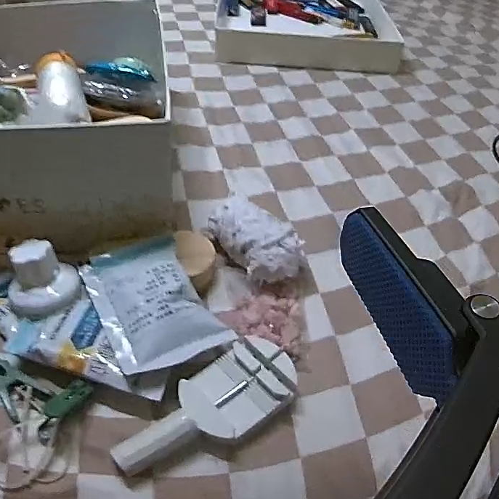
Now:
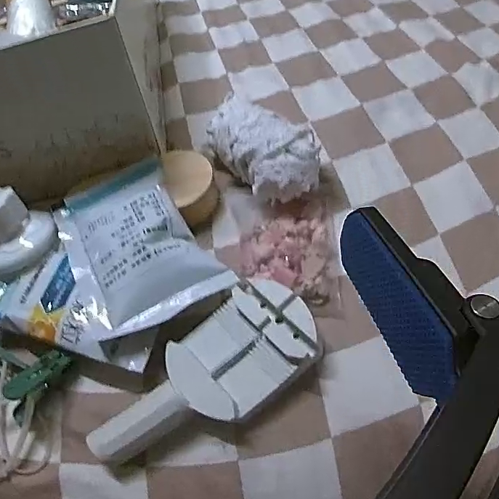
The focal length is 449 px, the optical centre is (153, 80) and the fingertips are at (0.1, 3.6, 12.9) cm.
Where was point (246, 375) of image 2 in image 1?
[241, 406]
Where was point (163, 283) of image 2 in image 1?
[180, 334]
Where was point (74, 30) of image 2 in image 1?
[124, 125]
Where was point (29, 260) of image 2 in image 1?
[58, 304]
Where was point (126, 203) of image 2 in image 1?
[148, 268]
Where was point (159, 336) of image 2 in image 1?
[172, 375]
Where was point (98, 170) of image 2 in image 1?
[117, 236]
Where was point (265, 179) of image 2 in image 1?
[260, 264]
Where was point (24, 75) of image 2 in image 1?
[71, 151]
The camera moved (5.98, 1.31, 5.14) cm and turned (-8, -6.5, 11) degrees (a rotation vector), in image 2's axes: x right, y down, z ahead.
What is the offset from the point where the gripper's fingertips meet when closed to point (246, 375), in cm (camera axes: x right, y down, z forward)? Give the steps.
In image 1: (241, 406)
Lens distortion: too large to triangulate
Estimated depth ≈ 14.7 cm
Right of the camera ≈ 3.6 cm
Down from the camera ≈ 11.7 cm
From the fingertips = (right, down, depth) - fingertips = (3.6, 11.7, 14.7) - (0.1, 3.6, 12.9) = (3.5, 8.1, 1.8) cm
Between the fingers? no
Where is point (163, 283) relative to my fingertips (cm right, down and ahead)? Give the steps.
In image 1: (180, 334)
Lens distortion: too large to triangulate
Estimated depth ≈ 18.2 cm
Right of the camera ≈ 0.4 cm
Down from the camera ≈ 8.9 cm
From the fingertips = (right, down, depth) - fingertips = (0.4, 8.9, 18.2) - (0.1, 3.6, 12.9) = (0.3, 5.3, 5.3) cm
Between the fingers? no
